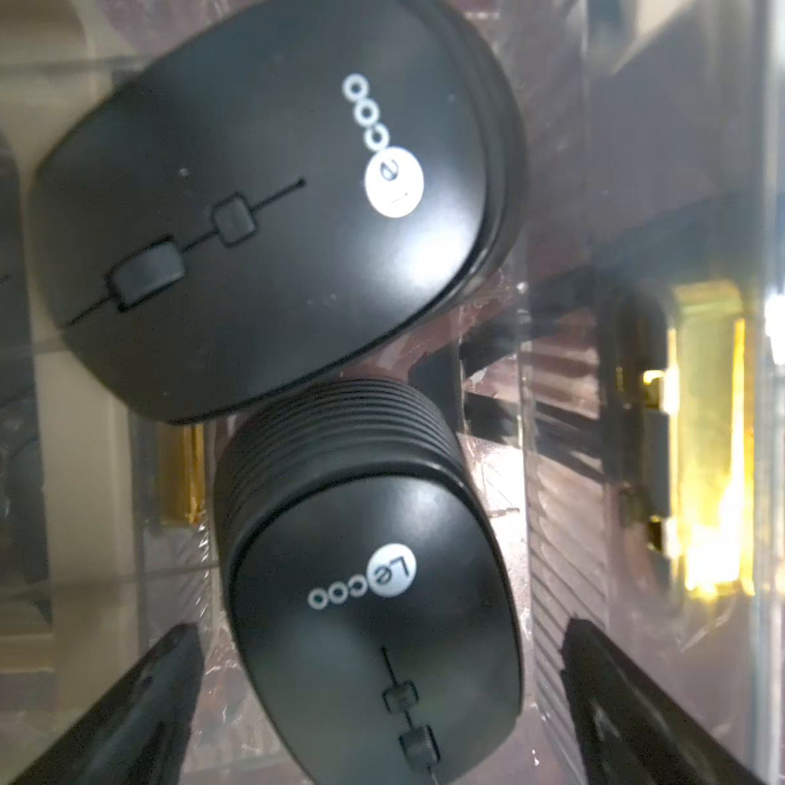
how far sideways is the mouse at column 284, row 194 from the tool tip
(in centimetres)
Left by 1.7 centimeters
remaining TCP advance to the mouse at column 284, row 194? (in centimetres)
1.9 centimeters
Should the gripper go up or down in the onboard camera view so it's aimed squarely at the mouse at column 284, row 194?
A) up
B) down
A)
